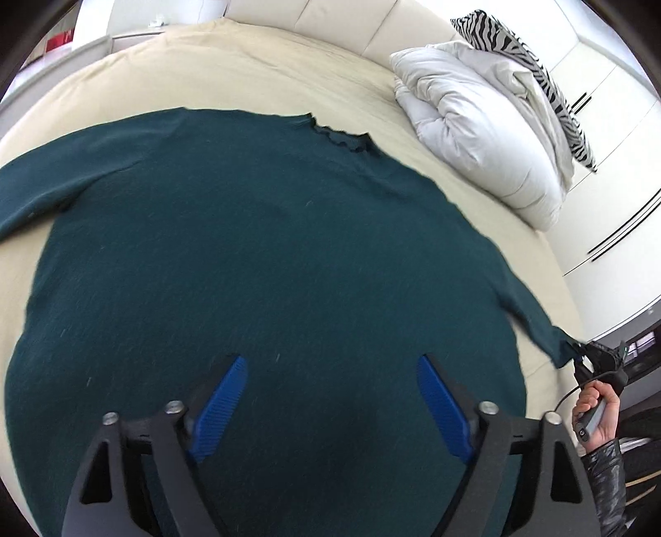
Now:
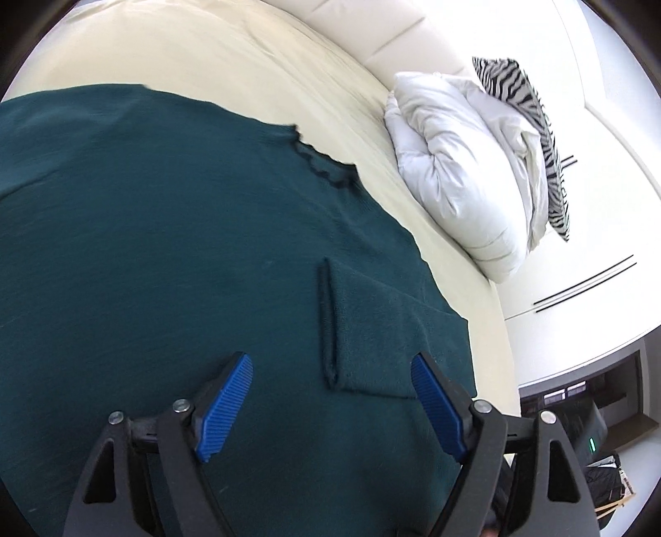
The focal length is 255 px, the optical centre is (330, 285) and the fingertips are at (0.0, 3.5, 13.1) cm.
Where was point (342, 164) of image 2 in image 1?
[357, 136]
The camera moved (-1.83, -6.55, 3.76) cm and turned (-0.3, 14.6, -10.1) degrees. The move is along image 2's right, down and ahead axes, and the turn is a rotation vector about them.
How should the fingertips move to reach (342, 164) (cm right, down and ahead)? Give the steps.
Same point in image 1: (357, 136)
Lens distortion: too large to triangulate
Depth by eye ≈ 26.5 cm
Right of the camera ≈ 1.4 cm
Down from the camera ≈ -13.7 cm
Offset = (right, down, depth) − fingertips = (1.4, -13.7, 26.5) − (0.0, 3.5, 13.1) = (1.4, -17.2, 13.4) cm
If I closed now, would that point be between the fingertips? no
